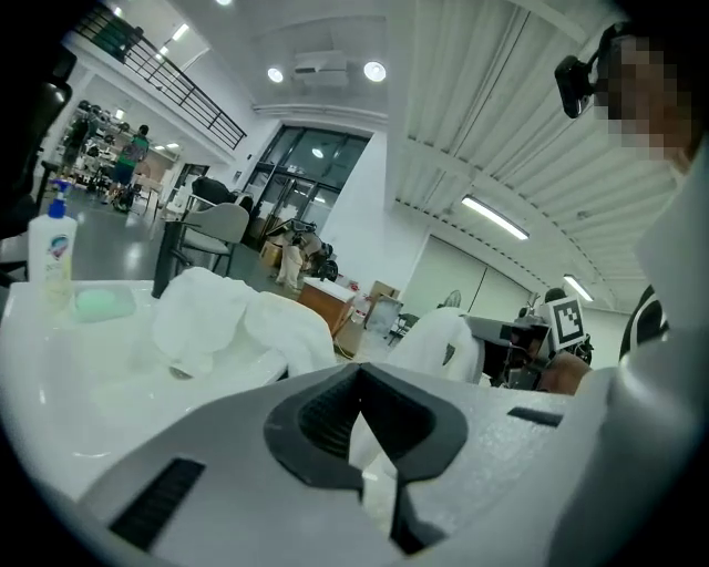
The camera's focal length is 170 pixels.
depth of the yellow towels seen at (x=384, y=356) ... Can't see any yellow towels
